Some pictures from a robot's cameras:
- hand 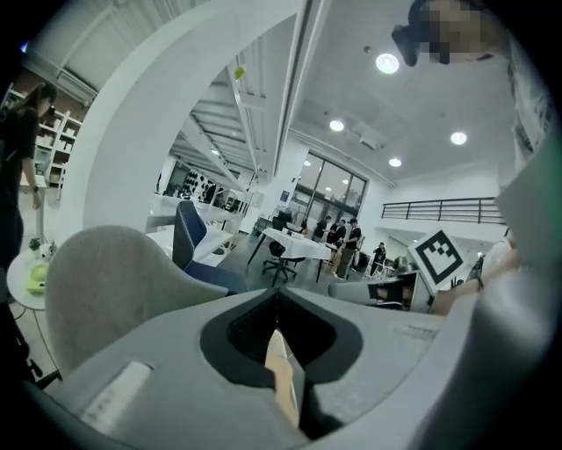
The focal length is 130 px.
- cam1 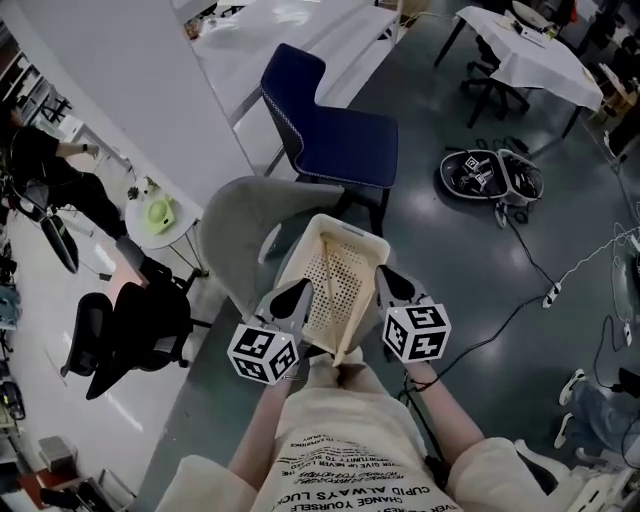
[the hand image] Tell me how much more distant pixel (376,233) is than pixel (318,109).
about 1.66 m
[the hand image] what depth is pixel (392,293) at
about 0.12 m
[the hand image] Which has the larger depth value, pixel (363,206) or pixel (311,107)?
pixel (363,206)
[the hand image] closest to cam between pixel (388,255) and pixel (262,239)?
pixel (262,239)
